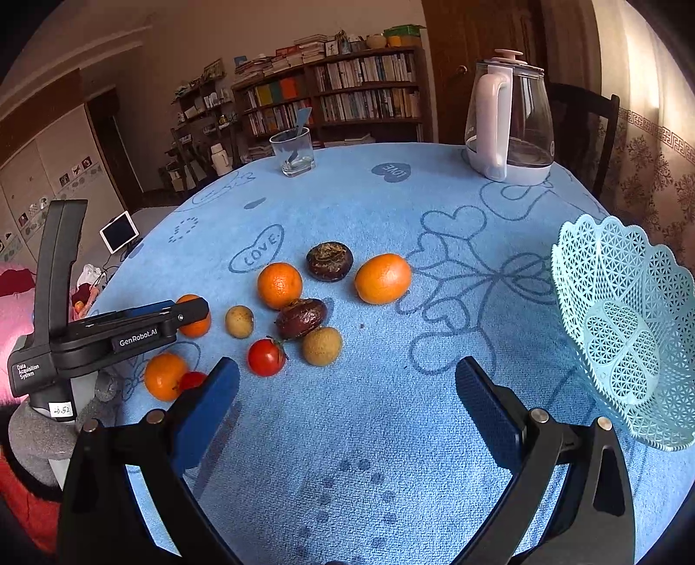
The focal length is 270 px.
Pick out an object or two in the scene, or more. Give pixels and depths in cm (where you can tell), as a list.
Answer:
- light blue lattice basket [629, 330]
- chair [582, 130]
- clear kettle [508, 126]
- tomato [266, 357]: 17.2 cm

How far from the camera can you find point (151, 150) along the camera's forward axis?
9.825ft

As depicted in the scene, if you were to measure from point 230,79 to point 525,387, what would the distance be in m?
3.02

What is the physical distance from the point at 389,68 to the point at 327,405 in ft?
6.30

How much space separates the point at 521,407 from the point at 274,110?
2478mm

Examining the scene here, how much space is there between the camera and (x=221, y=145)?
1.67 m

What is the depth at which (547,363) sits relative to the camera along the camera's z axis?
0.14 metres

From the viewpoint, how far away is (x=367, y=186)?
13.99 inches

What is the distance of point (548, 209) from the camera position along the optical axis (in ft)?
0.84

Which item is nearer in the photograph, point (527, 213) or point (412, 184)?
point (527, 213)

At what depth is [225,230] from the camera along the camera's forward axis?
1.118 feet

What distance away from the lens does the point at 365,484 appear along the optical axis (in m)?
0.12

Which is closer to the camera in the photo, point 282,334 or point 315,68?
point 282,334

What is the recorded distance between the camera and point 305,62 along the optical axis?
1423mm

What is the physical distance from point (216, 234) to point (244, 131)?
94.07 inches

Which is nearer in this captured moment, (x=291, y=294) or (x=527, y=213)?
(x=291, y=294)

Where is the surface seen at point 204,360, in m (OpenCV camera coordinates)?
(-0.120, 0.065, 0.199)

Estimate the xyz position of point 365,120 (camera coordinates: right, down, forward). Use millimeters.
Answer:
(153, -1176, 1654)
